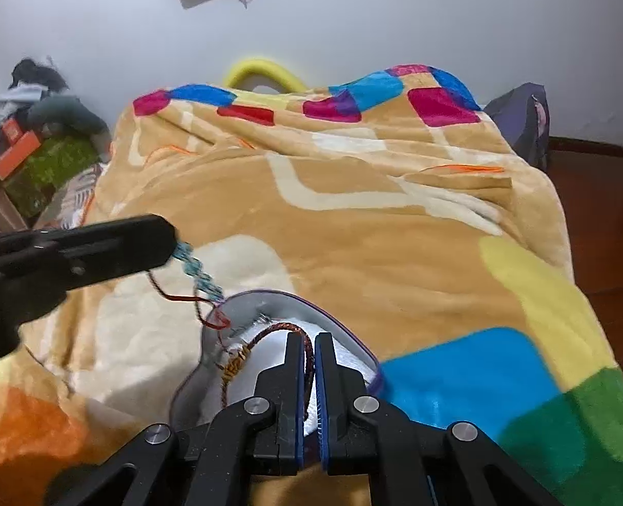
How far is the tan blanket at (364, 244) from the heart-shaped jewelry box at (293, 315) in inches?

~3.2 in

Quick one: the heart-shaped jewelry box at (293, 315) nearer the lens than the tan blanket at (364, 244)? Reply YES or NO.

YES

what is distance of the point at (136, 418) to the camera
Measure in inches.

~5.8 in

Estimate the camera's range to the point at (384, 25). Measure in inches.

~38.7 in

Measure how far the point at (475, 209) and the point at (510, 363) are from each other. Measure in inches.

~7.2 in

Camera distance of the point at (129, 106) in inches?

~22.0 in

Give me the range from the camera to the point at (511, 65). Measure in inches.

~38.7 in

How far is the point at (384, 25) from the point at (173, 92) in inches?

~35.4 in

